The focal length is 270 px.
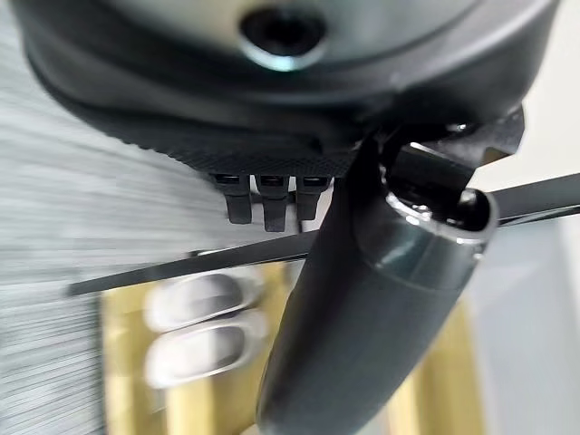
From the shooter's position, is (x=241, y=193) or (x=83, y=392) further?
(x=83, y=392)

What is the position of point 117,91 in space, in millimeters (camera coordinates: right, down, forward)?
(-31, -23, 46)

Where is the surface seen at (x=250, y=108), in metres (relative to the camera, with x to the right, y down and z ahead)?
(-0.009, -0.021, 0.049)

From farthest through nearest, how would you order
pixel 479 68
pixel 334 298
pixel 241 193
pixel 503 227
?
pixel 503 227
pixel 241 193
pixel 334 298
pixel 479 68

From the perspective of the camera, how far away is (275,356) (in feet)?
0.321

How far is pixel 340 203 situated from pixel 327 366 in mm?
46

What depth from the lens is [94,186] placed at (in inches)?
25.90

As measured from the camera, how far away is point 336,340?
7.2cm

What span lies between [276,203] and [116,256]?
689 mm

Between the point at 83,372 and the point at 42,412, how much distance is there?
0.092m

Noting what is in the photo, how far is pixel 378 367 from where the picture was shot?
0.072 metres

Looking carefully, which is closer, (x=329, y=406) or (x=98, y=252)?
(x=329, y=406)

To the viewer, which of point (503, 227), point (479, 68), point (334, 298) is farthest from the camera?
point (503, 227)

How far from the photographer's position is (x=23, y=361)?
1.711 ft

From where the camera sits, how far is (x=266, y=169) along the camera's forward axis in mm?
80

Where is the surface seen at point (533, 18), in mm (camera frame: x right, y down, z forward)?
(33, -30, 37)

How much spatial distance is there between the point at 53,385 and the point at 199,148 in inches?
30.22

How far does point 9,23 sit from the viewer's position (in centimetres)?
55.5

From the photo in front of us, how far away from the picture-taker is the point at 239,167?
3.10 inches

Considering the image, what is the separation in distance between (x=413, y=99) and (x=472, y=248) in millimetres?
31

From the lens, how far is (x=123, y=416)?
0.550 meters

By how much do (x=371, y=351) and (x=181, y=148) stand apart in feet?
0.221

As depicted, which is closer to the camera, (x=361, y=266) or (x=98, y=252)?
(x=361, y=266)
